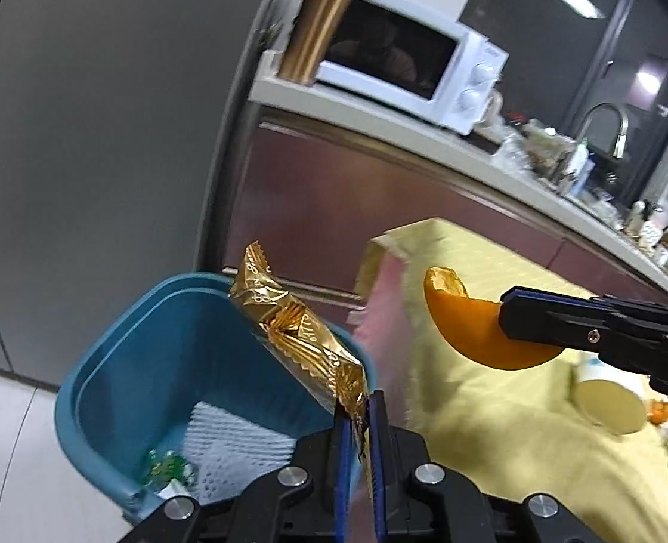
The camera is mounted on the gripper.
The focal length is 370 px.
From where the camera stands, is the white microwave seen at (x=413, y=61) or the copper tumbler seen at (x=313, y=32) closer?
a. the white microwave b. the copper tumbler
b. the copper tumbler
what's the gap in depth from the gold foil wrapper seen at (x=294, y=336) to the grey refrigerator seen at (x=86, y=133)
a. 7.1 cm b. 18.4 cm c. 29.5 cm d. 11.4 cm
c. 29.5 cm
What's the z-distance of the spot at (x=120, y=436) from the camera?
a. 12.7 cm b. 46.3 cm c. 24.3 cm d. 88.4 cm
c. 24.3 cm
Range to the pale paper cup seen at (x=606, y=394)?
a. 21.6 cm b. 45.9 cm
a. 21.6 cm
